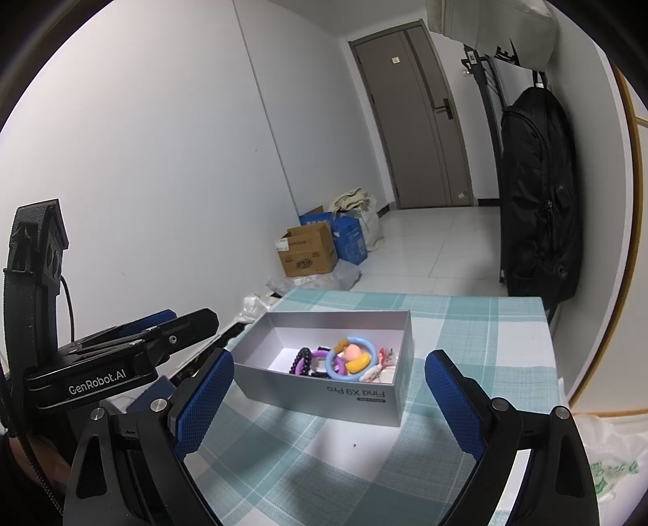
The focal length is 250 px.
Q: How much farther from the viewer is the spot at pixel (233,288) than the spot at pixel (158,126) (inches)?
A: Approx. 16.9 in
Q: What distance is the spot at pixel (213,376) from the camera at (inches)?
A: Approx. 3.1 in
Q: Pick the farther one: the spot at pixel (246,274) or the spot at pixel (425,80).
A: The spot at pixel (425,80)
Q: How much is the distance from the spot at pixel (246,274) to the spot at pixel (265,201) (inches)?
A: Approx. 15.9 in
Q: Could you estimate how far the spot at pixel (533,370) is from the camera (inches)?
A: Approx. 6.9 in
Q: What is the Euclidean distance between the spot at pixel (425,80) and the spot at pixel (213,376) (inches)?
A: Approx. 103.5 in
